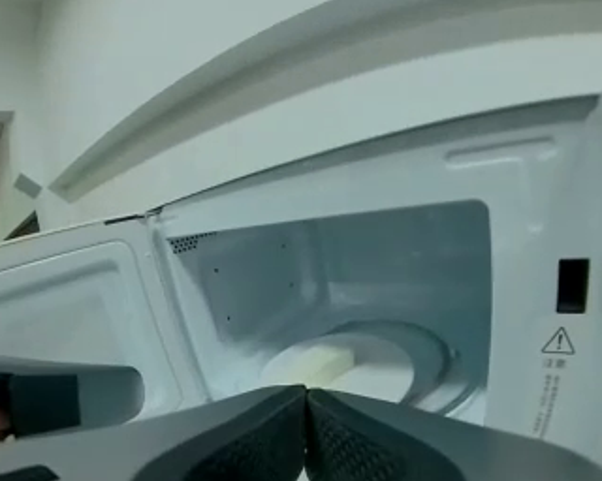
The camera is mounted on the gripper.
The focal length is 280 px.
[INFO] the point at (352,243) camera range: 17.8 inches
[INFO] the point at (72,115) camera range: 54.1 inches
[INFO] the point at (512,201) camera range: 3.6 inches
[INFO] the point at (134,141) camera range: 51.2 inches
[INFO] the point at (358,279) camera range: 18.1 inches
